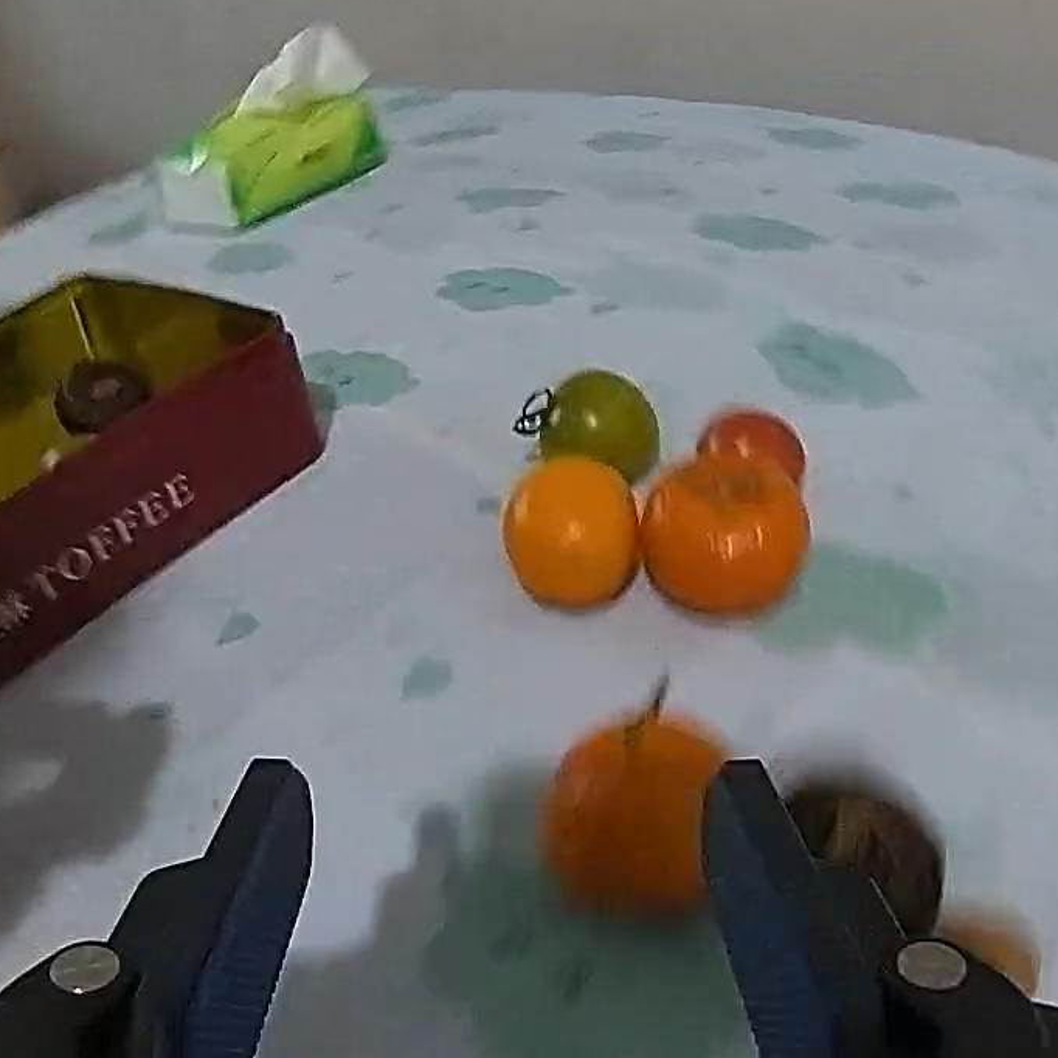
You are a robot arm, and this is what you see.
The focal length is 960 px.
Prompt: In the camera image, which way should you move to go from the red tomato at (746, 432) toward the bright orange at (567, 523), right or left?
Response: Left

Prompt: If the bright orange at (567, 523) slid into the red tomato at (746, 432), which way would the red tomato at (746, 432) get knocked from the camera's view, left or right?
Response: Right

